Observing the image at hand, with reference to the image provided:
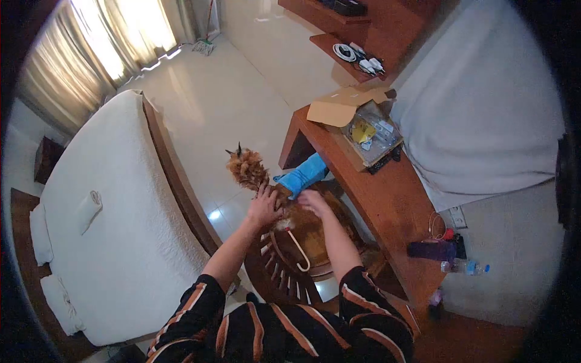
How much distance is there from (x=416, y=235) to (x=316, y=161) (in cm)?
58.1

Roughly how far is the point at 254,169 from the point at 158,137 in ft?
3.706

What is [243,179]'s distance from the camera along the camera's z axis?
23.41 inches

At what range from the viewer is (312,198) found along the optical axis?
0.606 metres

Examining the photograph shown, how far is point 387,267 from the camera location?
642mm

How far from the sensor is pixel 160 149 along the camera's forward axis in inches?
43.73

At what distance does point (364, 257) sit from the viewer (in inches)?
27.31

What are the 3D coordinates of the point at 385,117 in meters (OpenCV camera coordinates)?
(0.428, -0.276, 0.687)

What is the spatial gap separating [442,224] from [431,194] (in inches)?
7.48

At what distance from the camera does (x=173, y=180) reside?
1.051 m

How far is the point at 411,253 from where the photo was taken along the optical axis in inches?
25.29

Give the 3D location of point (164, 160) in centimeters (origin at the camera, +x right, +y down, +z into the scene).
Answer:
(-84.4, -13.9, 107.8)

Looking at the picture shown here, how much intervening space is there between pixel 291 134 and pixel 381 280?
786 mm

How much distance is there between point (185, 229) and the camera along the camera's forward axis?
89.3cm

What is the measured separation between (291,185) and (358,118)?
39.9cm

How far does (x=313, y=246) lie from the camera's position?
3.306 feet

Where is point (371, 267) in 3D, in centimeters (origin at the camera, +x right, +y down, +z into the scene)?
(35.1, 36.0, 65.5)

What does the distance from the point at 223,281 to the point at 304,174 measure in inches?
18.70
